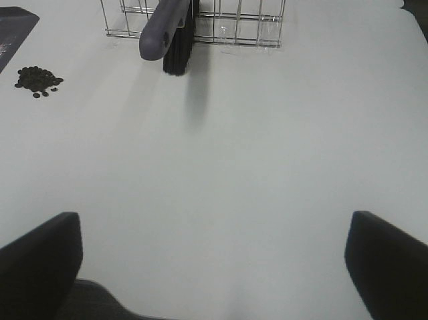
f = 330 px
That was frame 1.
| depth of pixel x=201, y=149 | 43 cm |
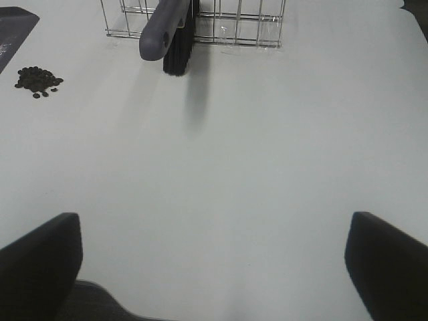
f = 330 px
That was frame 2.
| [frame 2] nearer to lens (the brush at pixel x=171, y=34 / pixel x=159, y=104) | the brush at pixel x=171, y=34 |
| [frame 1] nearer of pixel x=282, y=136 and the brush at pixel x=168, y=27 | the brush at pixel x=168, y=27 |
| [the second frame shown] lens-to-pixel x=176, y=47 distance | 50 cm |
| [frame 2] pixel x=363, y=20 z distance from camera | 62 cm |
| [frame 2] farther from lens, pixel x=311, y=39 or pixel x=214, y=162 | pixel x=311, y=39 |
